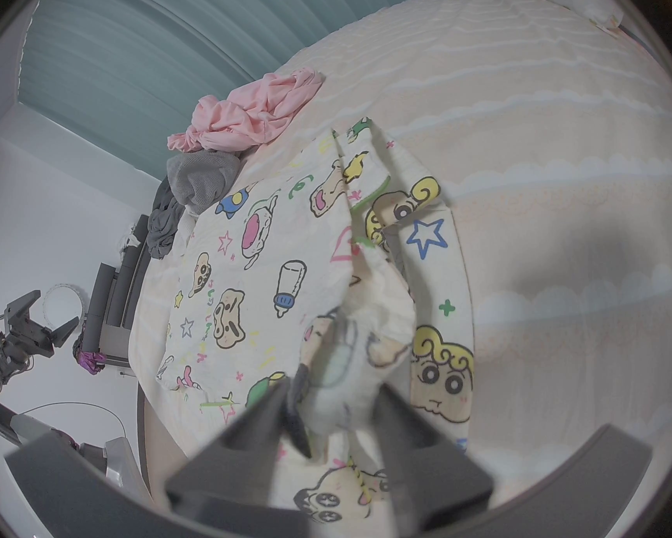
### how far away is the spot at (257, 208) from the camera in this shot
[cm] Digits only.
16.0

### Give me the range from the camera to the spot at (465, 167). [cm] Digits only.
11.3

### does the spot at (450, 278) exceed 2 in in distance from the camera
yes

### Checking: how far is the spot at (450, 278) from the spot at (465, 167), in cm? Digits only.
7.8

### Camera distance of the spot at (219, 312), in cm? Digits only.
15.5

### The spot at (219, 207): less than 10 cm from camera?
no

